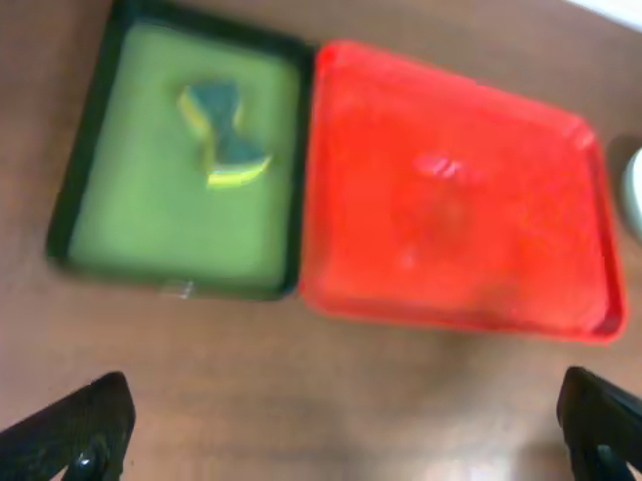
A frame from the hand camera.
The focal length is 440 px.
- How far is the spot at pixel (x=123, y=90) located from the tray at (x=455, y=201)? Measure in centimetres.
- 35.1 centimetres
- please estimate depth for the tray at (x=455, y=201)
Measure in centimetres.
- 48.1 centimetres
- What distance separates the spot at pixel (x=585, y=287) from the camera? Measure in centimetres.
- 50.2 centimetres
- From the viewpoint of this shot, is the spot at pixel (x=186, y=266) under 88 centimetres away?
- yes
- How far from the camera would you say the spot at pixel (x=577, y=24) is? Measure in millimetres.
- 656 millimetres
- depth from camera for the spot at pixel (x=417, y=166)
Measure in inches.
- 18.9 inches
